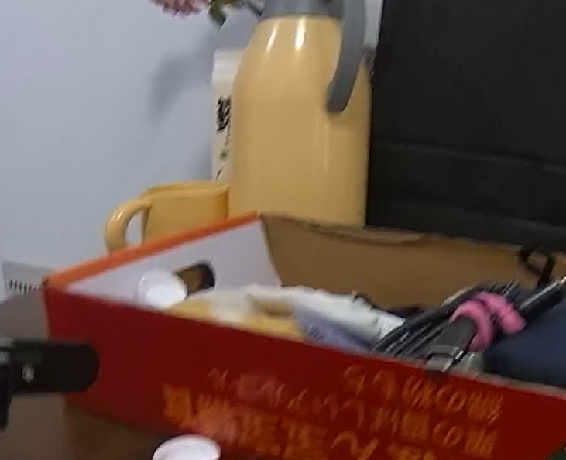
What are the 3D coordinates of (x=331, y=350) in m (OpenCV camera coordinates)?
(0.018, 0.044, 0.208)

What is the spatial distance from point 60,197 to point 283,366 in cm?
104.5

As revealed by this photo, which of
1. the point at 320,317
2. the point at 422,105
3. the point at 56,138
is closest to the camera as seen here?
the point at 320,317

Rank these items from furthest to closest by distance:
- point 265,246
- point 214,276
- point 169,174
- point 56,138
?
point 56,138 → point 169,174 → point 265,246 → point 214,276

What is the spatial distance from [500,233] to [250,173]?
26.4 cm

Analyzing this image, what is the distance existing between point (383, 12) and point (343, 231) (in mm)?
318

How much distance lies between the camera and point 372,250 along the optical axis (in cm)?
44.1

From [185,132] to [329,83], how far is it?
474 millimetres

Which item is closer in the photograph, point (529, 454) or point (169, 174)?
point (529, 454)

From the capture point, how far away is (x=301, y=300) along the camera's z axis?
0.30 metres

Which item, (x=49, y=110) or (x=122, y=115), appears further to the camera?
(x=49, y=110)

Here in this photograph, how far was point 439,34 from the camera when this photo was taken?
0.60 m

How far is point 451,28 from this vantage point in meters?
0.59

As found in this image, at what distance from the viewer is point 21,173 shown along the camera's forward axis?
1218 millimetres

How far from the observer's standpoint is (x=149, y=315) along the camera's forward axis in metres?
0.25

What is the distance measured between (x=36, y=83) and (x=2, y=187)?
0.28m

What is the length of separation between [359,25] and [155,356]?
35.0 centimetres

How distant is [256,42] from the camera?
55.7 cm

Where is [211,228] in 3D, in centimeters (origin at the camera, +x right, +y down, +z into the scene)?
(-5.3, -0.2, 42.9)

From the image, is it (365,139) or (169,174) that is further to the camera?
(169,174)

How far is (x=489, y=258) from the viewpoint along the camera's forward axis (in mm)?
395

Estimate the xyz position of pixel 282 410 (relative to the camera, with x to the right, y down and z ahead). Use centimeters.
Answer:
(-0.1, 7.3, 22.7)

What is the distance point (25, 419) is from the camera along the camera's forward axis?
0.29m
